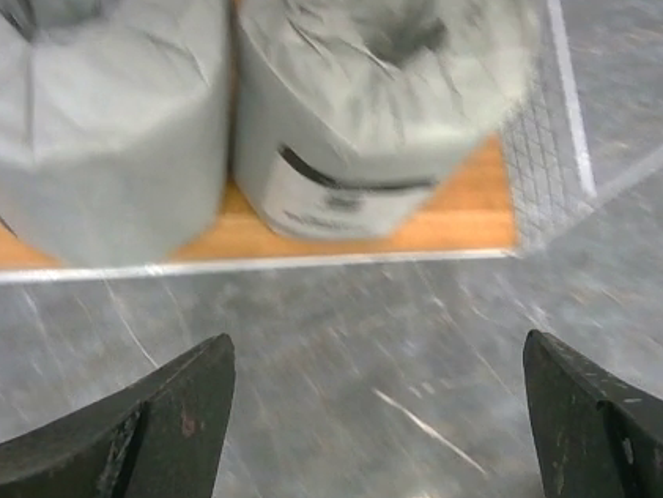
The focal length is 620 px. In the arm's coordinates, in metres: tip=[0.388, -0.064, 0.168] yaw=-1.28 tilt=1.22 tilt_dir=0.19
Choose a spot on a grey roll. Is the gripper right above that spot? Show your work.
Grey roll: pixel (55, 21)
Where the gripper would land: (302, 413)
Offset right in the picture: about -0.097 m
Offset up in the picture: about 0.108 m
Picture right, in the arm's axes = (cos(yaw), sin(yaw)) = (cos(-1.28), sin(-1.28)) = (0.287, -0.958)
Picture up, in the arm's axes = (-sin(yaw), cos(yaw)) = (0.958, 0.287)
Move = offset right * picture right + offset up * picture up = -0.097 * (0.287, -0.958) + 0.108 * (0.958, 0.287) = (0.076, 0.124) m
Target = tip + move = (0.388, -0.064) + (0.076, 0.124) = (0.464, 0.060) m
Distance to move = sqrt(0.076^2 + 0.124^2) = 0.145 m
Lined up (within 0.02 m)? 0.145 >= 0.02, so no
